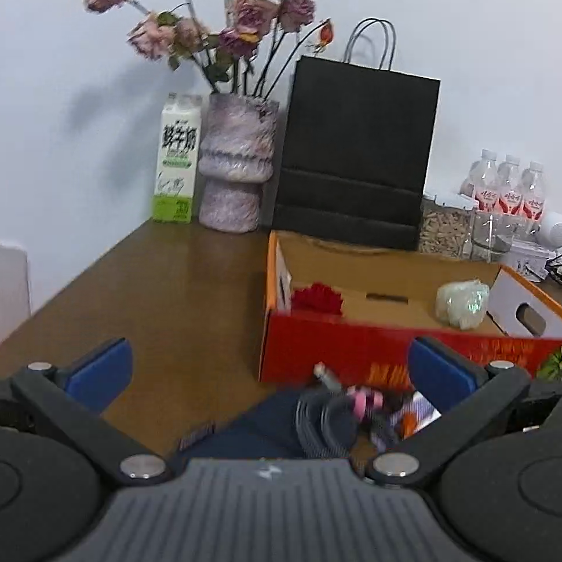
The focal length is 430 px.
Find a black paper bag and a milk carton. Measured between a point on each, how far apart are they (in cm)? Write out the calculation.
Black paper bag: pixel (360, 126), depth ≈ 72.1 cm
Milk carton: pixel (176, 170), depth ≈ 76.6 cm
Gap in the image plane ≈ 33.2 cm
Depth gap = 76.6 - 72.1 = 4.5 cm
Straight-line distance = sqrt(gap in the image plane^2 + depth gap^2) = sqrt(33.2^2 + 4.5^2) = 33.5 cm
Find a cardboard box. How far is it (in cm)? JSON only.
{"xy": [389, 288], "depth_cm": 55.3}
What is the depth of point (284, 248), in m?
0.54
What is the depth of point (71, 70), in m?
0.82
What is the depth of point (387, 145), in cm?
72.1
